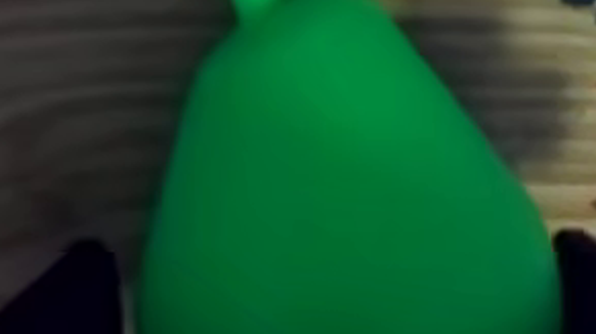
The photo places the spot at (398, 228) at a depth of 101 millimetres.
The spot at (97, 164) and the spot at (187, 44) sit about 28 millimetres from each other.
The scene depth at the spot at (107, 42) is 133 millimetres.
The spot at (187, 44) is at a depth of 136 millimetres.
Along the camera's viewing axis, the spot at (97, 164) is 143 millimetres out.
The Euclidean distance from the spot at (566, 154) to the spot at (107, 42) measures 96 millimetres.
